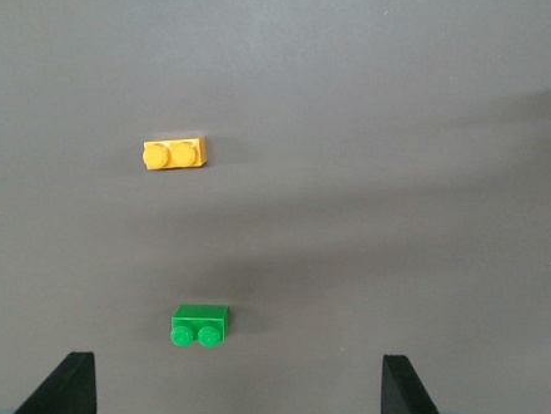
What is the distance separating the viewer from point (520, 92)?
0.55 metres

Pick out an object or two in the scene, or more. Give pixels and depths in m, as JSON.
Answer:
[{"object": "yellow block", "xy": [174, 153], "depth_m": 0.532}, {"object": "green brick", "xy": [199, 325], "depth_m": 0.584}]

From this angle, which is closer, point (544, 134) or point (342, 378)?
point (544, 134)

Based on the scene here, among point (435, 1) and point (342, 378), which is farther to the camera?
point (342, 378)

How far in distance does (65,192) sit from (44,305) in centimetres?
15.3

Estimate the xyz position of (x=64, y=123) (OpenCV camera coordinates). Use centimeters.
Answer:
(-25.1, -9.9, 56.9)

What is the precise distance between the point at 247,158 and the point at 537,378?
0.47 meters

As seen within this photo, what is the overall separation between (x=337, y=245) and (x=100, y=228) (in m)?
0.29

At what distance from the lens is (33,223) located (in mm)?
599

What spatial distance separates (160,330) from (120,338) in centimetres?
5.4

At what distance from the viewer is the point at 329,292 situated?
2.007 feet

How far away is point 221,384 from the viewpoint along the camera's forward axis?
2.117 ft

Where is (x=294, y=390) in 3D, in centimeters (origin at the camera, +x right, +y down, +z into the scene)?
(2.5, 23.8, 64.5)

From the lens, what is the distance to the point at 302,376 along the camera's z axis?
64.0 centimetres

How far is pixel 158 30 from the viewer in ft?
1.78

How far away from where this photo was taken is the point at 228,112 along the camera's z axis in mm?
562

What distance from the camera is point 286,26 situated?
539mm
